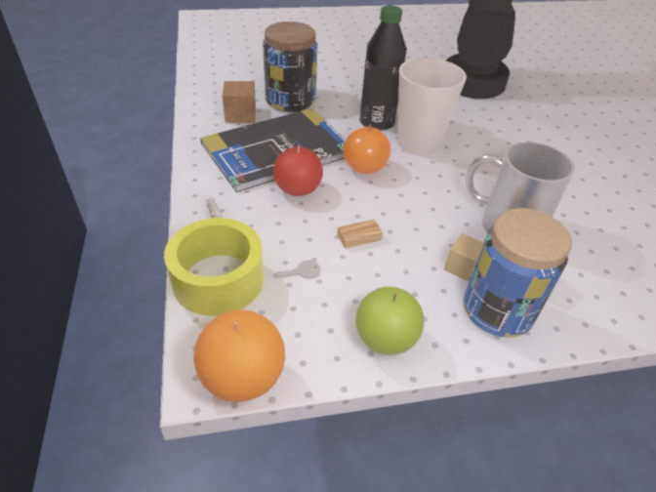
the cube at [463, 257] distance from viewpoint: 56.9 cm
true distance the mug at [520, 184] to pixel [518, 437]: 74.3 cm
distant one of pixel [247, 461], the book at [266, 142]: Pixel [247, 461]
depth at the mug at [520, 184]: 57.3 cm
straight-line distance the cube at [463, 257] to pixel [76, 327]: 104.3 cm
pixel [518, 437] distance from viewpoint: 110.4 cm
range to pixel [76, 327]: 125.1 cm
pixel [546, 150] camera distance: 61.1 cm
